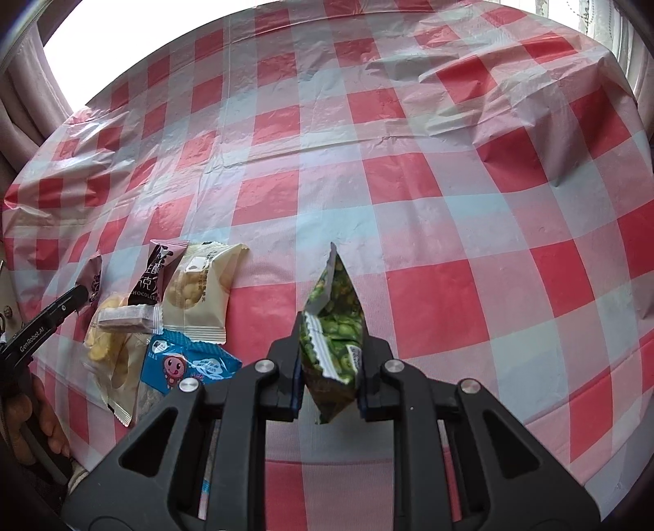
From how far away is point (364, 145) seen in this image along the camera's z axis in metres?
0.218

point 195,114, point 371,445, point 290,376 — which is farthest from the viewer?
point 195,114

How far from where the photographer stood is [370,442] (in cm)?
10.3

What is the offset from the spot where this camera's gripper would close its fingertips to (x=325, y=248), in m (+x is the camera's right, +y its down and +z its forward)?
(-0.005, -0.040, 0.039)

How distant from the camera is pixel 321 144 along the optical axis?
8.98 inches

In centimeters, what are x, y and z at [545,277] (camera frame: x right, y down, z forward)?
(15.0, 1.7, 12.9)

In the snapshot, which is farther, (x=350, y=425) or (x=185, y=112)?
(x=185, y=112)

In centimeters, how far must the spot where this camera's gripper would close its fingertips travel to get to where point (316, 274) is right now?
4.0

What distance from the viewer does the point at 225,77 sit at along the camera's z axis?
0.925ft

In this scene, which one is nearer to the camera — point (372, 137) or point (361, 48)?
point (372, 137)

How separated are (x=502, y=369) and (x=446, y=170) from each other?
0.525 feet

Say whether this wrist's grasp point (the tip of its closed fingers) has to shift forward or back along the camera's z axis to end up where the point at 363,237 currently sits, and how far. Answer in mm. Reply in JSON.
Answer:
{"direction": "forward", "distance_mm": 39}

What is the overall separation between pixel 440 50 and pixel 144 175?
434 millimetres

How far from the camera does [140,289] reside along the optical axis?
0.490 ft

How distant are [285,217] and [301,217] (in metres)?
0.013

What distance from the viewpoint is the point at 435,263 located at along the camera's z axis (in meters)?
0.150

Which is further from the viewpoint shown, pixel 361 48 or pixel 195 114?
pixel 195 114

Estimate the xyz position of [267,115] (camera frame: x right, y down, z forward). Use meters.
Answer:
(-0.076, -0.166, 0.263)

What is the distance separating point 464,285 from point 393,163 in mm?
119

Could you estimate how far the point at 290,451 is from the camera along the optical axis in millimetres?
104

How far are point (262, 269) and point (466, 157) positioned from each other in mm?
198

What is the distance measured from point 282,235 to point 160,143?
0.982ft

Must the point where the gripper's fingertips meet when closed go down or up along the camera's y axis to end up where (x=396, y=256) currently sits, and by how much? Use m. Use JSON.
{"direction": "up", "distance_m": 0.035}

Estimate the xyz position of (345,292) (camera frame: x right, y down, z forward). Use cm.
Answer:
(0.5, 1.5, 9.5)

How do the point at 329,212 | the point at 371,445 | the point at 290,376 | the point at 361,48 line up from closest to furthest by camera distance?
1. the point at 290,376
2. the point at 371,445
3. the point at 329,212
4. the point at 361,48

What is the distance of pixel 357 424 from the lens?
109 millimetres

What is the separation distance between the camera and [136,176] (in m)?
0.283
